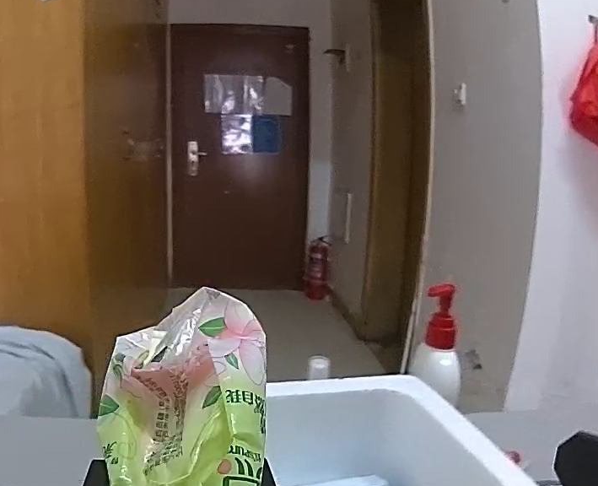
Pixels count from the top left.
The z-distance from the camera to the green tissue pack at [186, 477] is 92mm.
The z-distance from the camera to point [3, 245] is 1297mm.
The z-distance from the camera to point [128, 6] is 1947mm.
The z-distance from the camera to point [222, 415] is 102mm.
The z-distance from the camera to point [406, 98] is 2809mm.
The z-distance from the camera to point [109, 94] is 1612mm.
